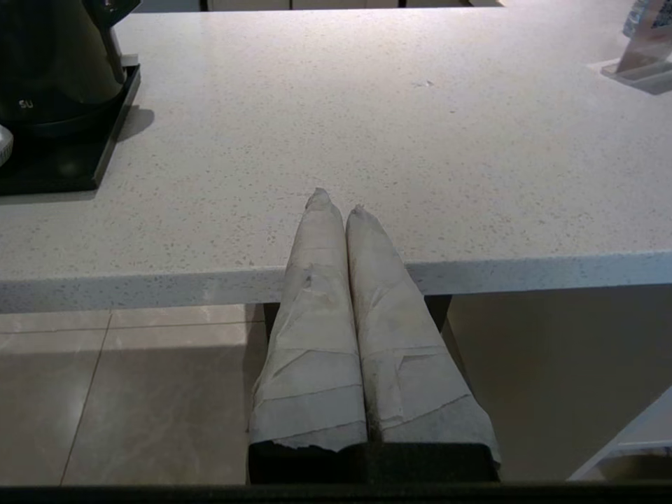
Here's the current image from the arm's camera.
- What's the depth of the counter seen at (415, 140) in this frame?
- 0.435 m
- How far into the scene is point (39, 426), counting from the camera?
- 1.074 m
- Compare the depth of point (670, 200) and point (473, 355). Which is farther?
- point (473, 355)
